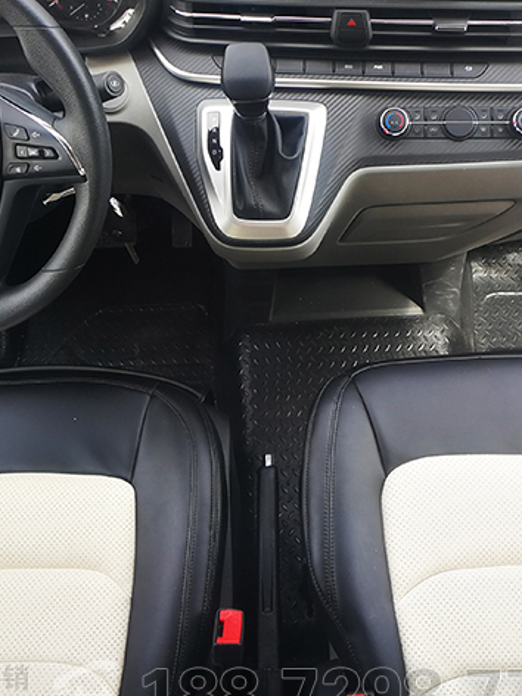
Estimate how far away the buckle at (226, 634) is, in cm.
116.2
